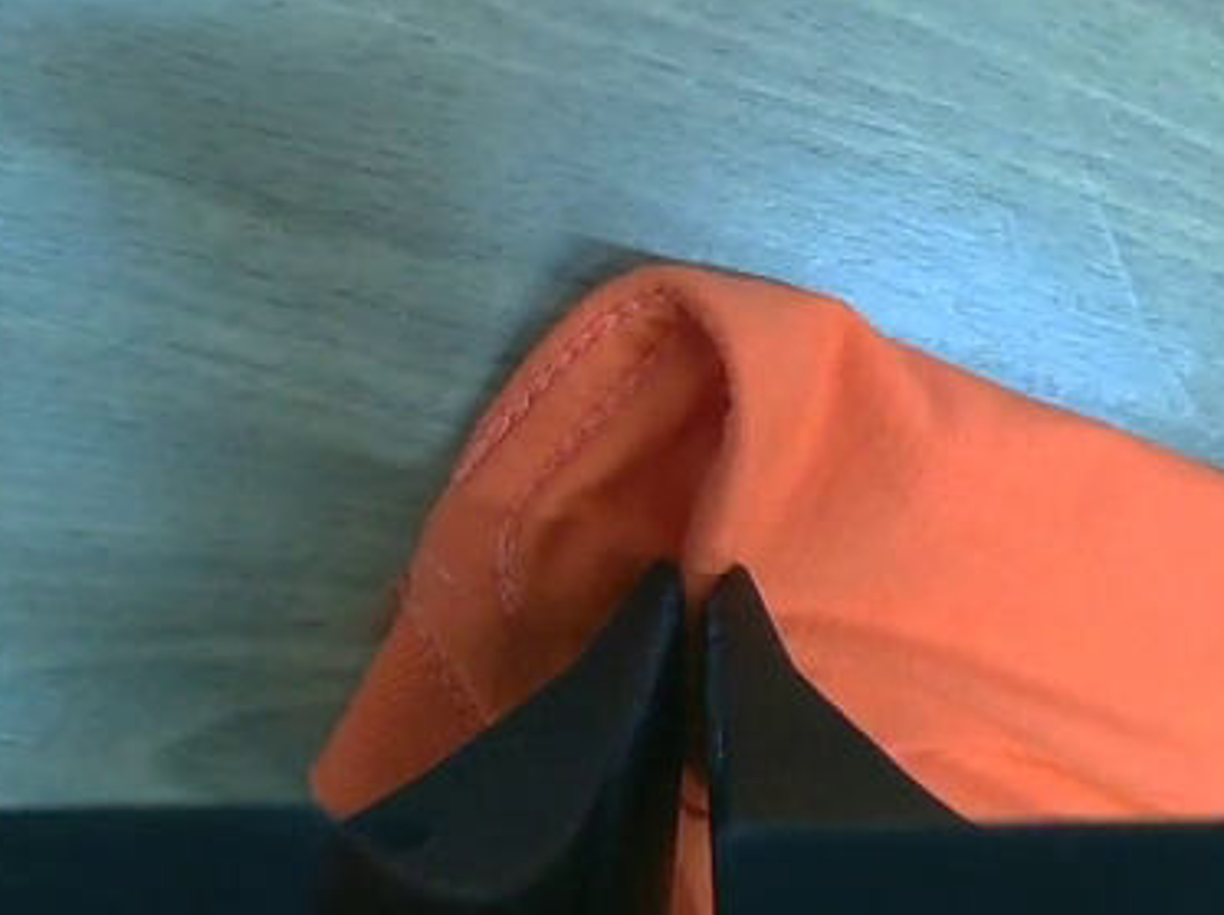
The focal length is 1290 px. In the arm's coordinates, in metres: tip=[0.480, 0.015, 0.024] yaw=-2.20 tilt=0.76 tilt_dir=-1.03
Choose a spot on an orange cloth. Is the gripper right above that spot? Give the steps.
Orange cloth: pixel (1077, 621)
Where the gripper would land: (676, 579)
Gap right in the picture ≈ 0.053 m
Gap up in the picture ≈ -0.010 m
Picture right, in the arm's axes = (cos(yaw), sin(yaw)) = (cos(-2.20), sin(-2.20)) = (-0.589, -0.808)
Picture up, in the arm's axes = (-sin(yaw), cos(yaw)) = (0.808, -0.589)
Move = gap right × picture right + gap up × picture up = 0.053 × (-0.589, -0.808) + (-0.010) × (0.808, -0.589) = (-0.039, -0.037) m
Goal = tip + move = (0.480, 0.015) + (-0.039, -0.037) = (0.441, -0.022) m
Length of the move = √((-0.039)² + (-0.037)²) = 0.054 m
Lined up (within 0.02 m)? 0.054 ≥ 0.02, so no
